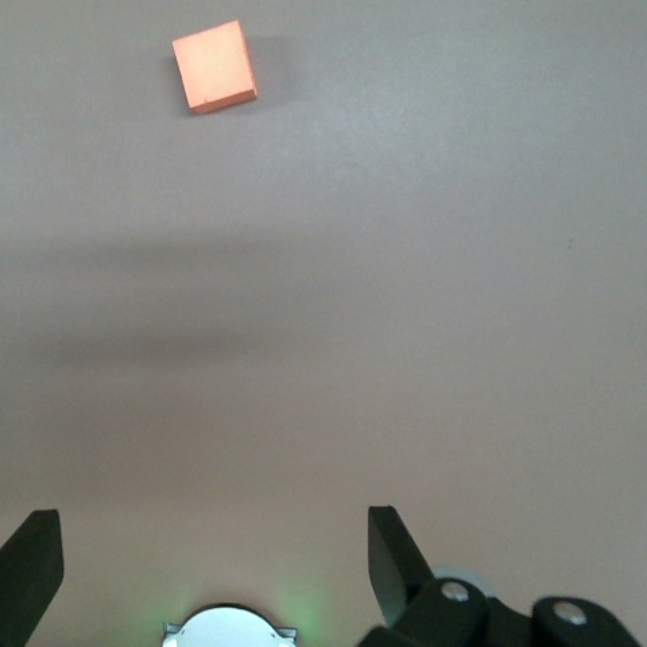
[INFO] finger-to-orange block gap: 44.4 cm.
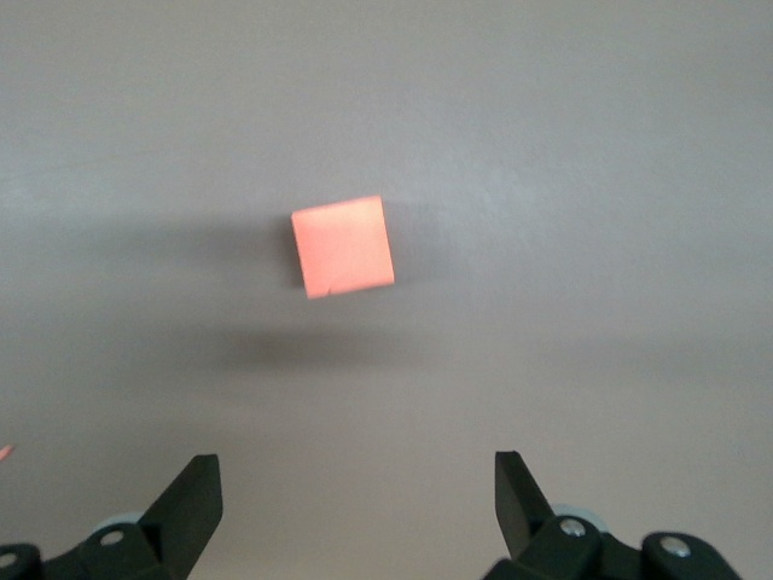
[INFO] finger-to-orange block seen at column 342, row 241 gap: 19.1 cm.
